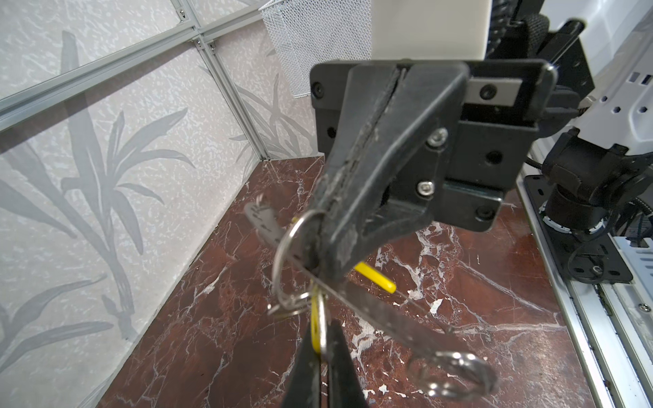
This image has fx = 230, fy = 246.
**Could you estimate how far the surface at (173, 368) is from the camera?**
Around 40.8 centimetres

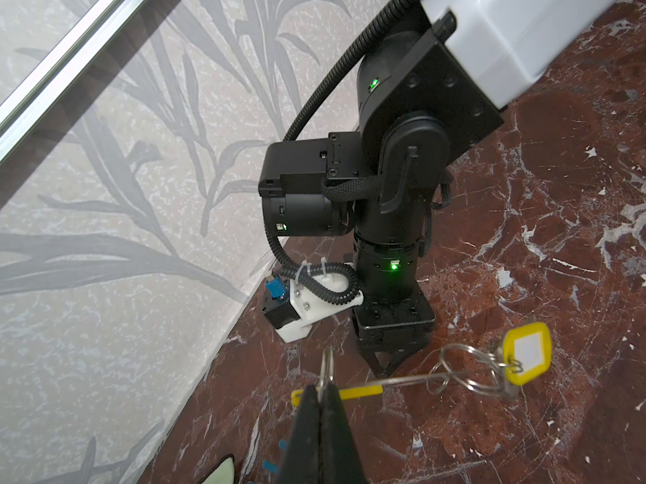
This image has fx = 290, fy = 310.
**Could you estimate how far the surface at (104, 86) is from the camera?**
Around 38.9 centimetres

